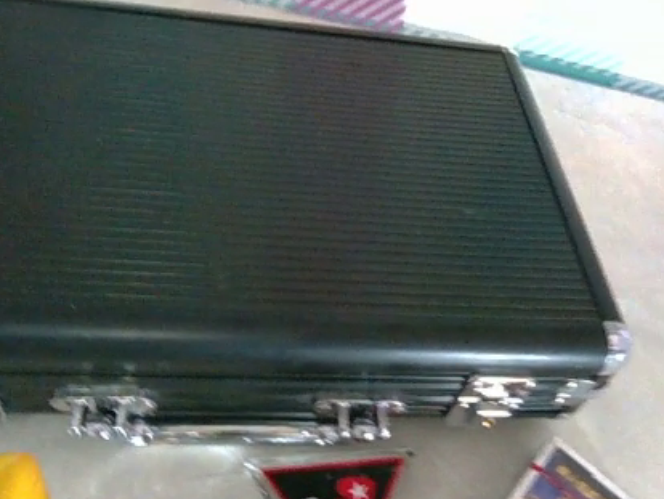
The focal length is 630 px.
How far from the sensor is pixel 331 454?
0.838 ft

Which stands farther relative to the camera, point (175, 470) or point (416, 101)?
point (416, 101)

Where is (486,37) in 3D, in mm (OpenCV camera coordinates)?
(120, -164, 482)

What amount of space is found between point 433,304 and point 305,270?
49 millimetres

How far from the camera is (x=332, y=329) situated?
0.724 ft

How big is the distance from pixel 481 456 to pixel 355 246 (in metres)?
0.11

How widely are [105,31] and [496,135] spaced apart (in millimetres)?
197

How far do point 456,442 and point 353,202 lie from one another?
4.41 inches

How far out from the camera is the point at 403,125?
29.6cm

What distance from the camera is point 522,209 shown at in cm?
27.1

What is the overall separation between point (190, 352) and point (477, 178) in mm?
146

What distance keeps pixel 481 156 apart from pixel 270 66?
11.2 centimetres

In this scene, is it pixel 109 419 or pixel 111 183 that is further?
pixel 111 183

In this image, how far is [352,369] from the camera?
0.23m

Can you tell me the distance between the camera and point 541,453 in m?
0.26

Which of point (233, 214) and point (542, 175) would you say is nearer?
point (233, 214)

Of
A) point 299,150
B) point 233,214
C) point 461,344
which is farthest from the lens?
point 299,150

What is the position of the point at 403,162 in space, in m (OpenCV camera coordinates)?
(0.032, -0.038, 0.280)

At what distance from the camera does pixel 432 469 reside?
0.26 metres

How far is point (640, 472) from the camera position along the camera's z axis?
0.904ft

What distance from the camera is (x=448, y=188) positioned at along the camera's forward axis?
27.4 centimetres

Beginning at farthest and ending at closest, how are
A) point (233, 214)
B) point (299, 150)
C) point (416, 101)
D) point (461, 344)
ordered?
point (416, 101)
point (299, 150)
point (233, 214)
point (461, 344)

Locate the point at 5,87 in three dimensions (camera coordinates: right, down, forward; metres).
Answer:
(-0.141, -0.070, 0.275)
